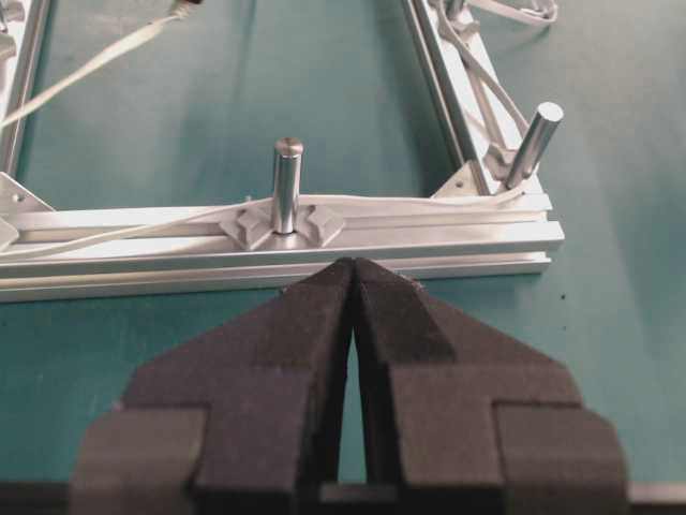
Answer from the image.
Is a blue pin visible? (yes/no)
No
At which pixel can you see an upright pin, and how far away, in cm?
(286, 182), 29.5 cm
